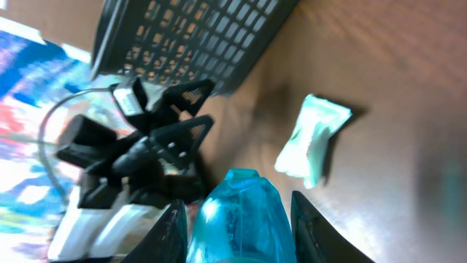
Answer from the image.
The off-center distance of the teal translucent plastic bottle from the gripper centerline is 4 mm to the right.
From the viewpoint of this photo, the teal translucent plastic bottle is 71 mm away.
